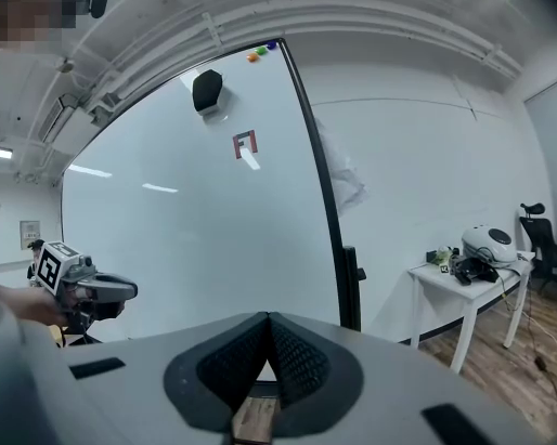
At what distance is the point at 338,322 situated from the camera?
296 millimetres

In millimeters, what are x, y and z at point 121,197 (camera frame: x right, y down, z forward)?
(-465, -85, 369)

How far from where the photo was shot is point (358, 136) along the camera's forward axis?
1177mm

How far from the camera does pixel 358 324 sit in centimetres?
28.0

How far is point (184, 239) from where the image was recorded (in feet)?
1.111

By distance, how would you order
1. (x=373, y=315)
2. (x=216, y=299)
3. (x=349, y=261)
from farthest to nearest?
(x=373, y=315) → (x=216, y=299) → (x=349, y=261)

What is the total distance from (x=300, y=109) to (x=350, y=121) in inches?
46.24

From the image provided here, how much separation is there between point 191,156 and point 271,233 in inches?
10.30

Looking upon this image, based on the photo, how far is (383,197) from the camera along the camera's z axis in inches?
45.10

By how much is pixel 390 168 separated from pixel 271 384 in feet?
4.894

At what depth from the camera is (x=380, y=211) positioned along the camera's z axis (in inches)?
45.00

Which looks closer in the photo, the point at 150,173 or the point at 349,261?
the point at 349,261

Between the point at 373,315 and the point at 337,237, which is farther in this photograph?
the point at 373,315

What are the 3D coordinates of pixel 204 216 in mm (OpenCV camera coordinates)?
(-161, -16, 335)

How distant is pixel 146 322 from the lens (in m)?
0.347

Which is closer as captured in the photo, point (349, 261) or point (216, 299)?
point (349, 261)

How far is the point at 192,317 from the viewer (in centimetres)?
33.0

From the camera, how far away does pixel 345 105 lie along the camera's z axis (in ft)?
3.915

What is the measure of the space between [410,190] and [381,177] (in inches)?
10.65

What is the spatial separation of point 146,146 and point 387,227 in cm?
144.6

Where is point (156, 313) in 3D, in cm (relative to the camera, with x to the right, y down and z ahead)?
(-33.8, 25.0, 34.3)

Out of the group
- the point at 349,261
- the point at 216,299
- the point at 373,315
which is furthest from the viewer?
the point at 373,315

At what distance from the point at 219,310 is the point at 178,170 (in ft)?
1.129
